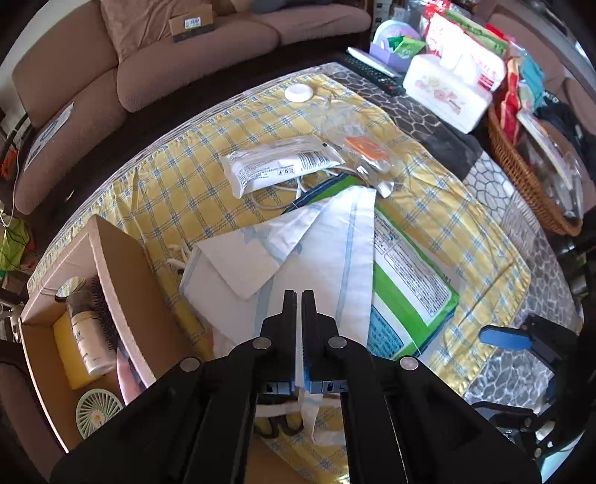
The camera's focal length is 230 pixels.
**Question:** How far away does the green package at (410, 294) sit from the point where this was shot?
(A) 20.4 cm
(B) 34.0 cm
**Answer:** (A)

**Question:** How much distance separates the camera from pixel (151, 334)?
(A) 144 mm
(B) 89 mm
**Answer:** (A)

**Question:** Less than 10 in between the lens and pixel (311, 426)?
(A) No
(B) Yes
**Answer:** (B)

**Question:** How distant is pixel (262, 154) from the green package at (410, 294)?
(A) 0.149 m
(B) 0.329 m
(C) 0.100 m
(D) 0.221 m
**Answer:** (D)

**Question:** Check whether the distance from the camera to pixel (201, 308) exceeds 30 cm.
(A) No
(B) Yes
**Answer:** (A)

